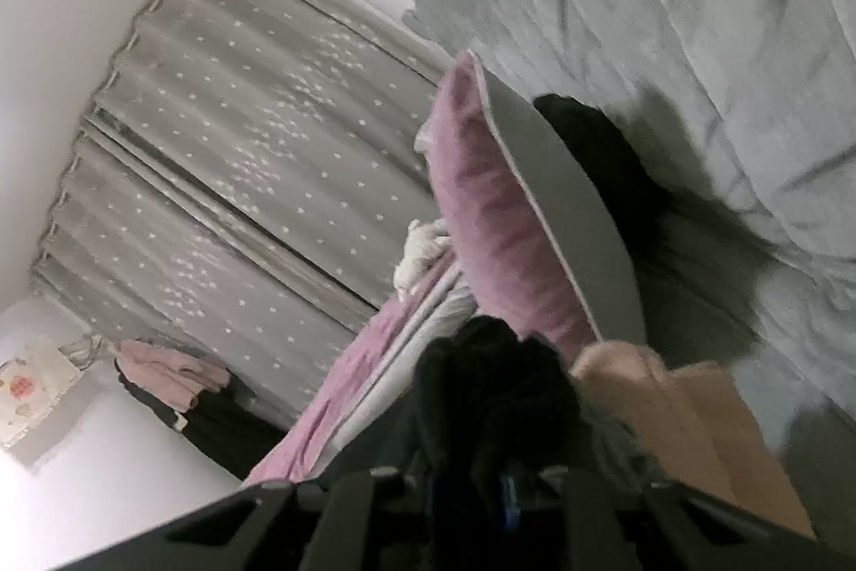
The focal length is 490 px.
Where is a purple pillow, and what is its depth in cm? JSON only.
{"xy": [510, 185], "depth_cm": 36.6}
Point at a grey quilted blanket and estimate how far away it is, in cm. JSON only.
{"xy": [781, 42], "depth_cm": 14.7}
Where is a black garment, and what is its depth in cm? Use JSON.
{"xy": [635, 200], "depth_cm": 54.9}
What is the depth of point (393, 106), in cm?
234.4
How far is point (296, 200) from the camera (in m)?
2.47
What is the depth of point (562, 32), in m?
0.41
